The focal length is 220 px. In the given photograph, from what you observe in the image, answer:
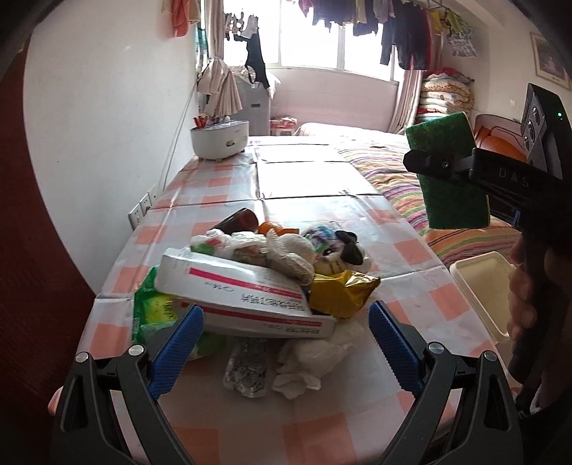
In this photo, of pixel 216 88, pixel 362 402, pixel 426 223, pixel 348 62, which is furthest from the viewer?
pixel 348 62

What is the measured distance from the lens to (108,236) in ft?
1.675

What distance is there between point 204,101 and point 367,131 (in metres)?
1.326

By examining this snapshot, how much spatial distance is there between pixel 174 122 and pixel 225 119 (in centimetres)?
49.0

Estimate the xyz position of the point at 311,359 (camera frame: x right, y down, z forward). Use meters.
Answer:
(0.022, 0.098, 0.166)

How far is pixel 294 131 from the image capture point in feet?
7.368

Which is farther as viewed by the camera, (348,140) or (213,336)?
(348,140)

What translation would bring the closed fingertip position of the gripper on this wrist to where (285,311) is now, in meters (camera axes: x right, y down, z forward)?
(0.000, 0.021, 0.045)

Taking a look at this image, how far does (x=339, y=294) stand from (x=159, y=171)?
0.999m

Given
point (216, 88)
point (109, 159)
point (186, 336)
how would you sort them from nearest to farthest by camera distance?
1. point (186, 336)
2. point (109, 159)
3. point (216, 88)

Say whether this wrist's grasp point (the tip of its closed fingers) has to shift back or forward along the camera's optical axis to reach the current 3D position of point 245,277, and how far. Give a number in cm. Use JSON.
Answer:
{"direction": "forward", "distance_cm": 5.8}

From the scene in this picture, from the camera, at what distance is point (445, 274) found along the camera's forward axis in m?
0.287

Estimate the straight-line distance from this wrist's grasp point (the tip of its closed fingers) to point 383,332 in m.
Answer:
0.061

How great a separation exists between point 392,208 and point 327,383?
1.323ft

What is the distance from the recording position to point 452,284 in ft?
0.879

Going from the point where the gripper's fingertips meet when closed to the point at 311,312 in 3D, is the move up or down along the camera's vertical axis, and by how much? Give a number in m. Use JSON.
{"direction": "down", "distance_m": 0.026}

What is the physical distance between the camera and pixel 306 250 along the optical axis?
0.734ft

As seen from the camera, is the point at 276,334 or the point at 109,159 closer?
the point at 276,334

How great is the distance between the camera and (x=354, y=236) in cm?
27.2

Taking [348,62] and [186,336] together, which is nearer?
[186,336]

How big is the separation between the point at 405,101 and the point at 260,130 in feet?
6.584

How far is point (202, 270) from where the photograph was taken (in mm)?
174

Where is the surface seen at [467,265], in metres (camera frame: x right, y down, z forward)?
(0.339, 0.041, 0.304)

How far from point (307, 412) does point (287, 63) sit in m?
2.979

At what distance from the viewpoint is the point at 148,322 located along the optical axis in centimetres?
18.7

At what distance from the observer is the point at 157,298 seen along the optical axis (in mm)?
209

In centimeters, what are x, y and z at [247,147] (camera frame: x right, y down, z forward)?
(-15.5, -39.0, 83.0)
